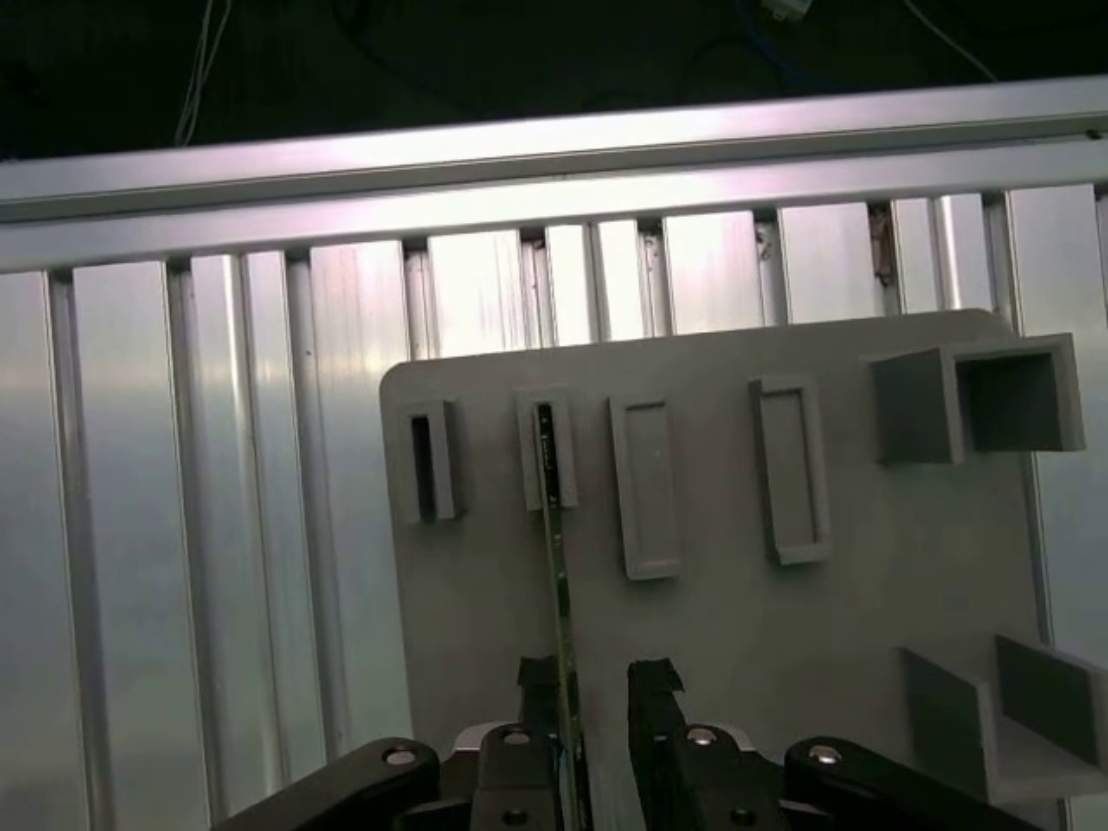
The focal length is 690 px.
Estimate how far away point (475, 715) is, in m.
0.219
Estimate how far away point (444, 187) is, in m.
0.238
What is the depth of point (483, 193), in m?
0.232
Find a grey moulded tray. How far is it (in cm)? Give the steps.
Location: (764, 537)
Opposite edges: (402, 606), (1034, 552)
Span in pixels = √((1034 − 402)² + (606 − 552)²) = 634 px
Actual span ≈ 20.8 cm
Distance = focal length × actual span ÷ span in pixels = 690 × 20.8 ÷ 634 = 22.6 cm
